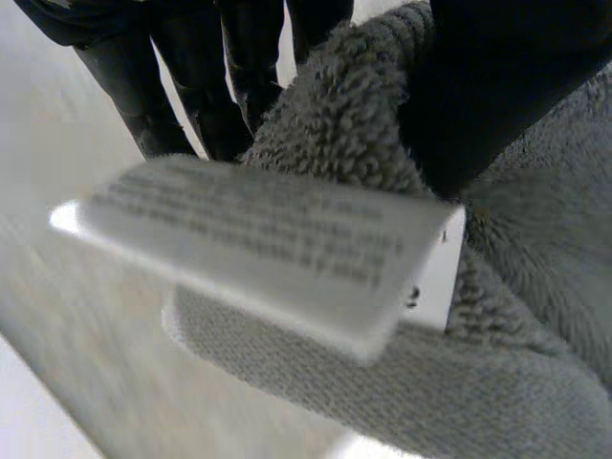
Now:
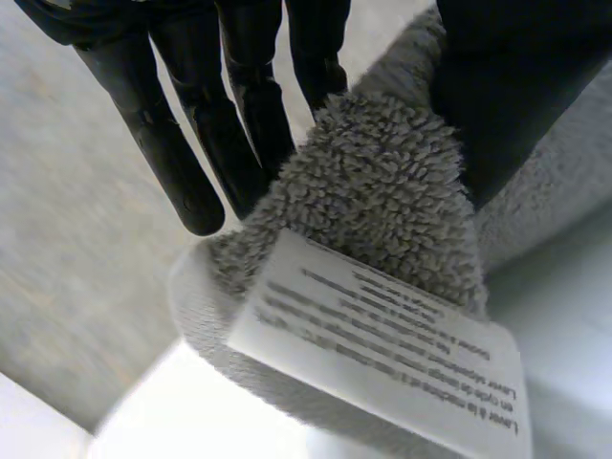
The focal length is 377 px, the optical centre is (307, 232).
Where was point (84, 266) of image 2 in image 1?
[222, 402]
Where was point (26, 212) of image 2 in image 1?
[182, 351]
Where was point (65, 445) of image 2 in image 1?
out of view
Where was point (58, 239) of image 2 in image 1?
[204, 376]
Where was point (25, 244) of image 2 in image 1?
[178, 379]
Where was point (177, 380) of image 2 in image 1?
out of view
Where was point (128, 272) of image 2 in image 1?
[258, 410]
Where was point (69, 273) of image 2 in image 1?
[209, 409]
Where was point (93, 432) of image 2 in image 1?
out of view
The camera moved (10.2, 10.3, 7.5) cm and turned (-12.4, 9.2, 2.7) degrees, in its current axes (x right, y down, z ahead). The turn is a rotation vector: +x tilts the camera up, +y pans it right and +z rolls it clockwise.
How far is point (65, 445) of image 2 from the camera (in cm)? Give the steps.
Same point in image 1: out of view, so can't triangulate
Depth by eye ≈ 49.8 cm
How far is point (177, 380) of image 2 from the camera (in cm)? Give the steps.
Same point in image 1: out of view, so can't triangulate
Depth by eye ≈ 46.8 cm
